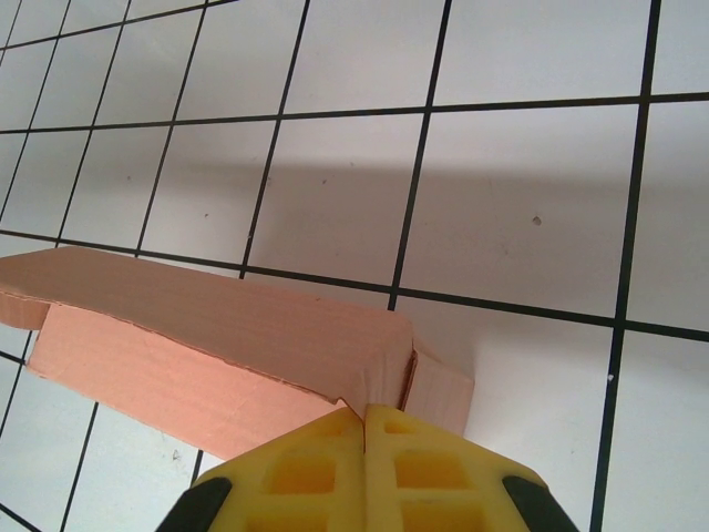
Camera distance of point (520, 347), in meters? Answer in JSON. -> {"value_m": 0.192}
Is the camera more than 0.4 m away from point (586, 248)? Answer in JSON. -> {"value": false}
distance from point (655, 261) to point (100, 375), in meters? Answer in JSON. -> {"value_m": 0.215}
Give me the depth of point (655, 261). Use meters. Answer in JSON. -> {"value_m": 0.177}
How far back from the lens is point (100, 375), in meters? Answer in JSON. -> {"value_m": 0.148}
